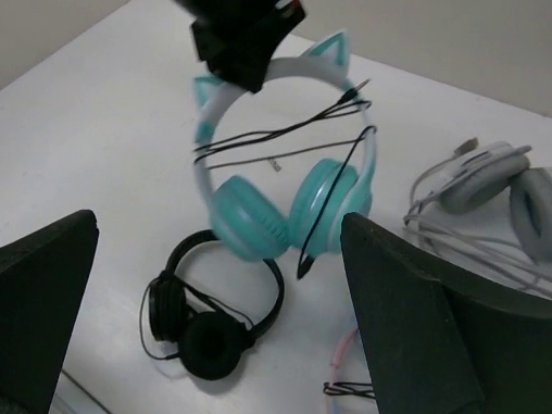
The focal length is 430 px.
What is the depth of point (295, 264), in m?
0.542
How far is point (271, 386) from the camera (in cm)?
45.5
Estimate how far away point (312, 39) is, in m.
0.834
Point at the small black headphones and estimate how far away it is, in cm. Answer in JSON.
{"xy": [213, 340], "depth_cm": 44.9}
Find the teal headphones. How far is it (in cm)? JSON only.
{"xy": [247, 221], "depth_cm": 37.3}
